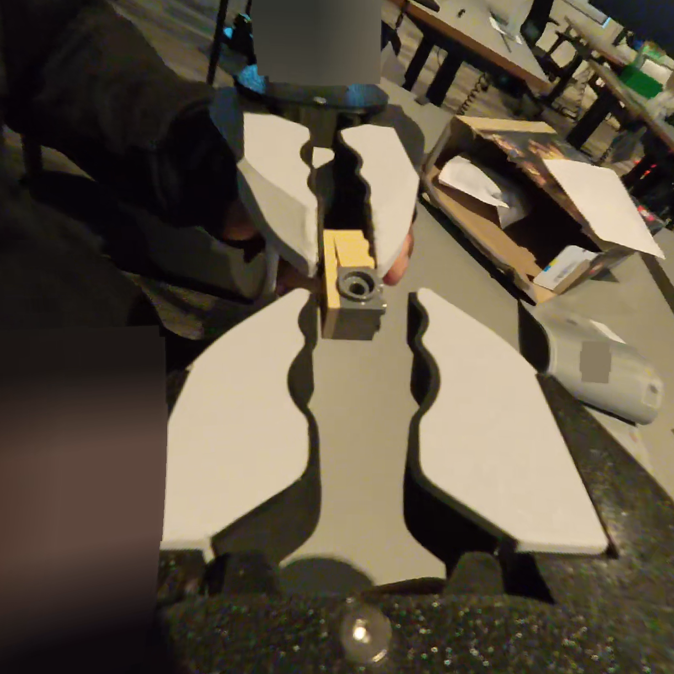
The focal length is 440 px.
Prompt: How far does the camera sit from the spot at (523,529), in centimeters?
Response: The camera is 6.4cm from the spot at (523,529).

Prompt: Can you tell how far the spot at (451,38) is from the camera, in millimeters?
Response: 1631mm from the camera.

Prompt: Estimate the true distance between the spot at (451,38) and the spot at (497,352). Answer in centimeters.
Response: Approximately 195.6cm.

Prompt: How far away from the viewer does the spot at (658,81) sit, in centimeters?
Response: Maybe 334.3cm.

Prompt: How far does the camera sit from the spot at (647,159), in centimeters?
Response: Roughly 300.7cm from the viewpoint.

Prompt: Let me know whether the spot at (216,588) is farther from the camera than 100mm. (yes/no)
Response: no

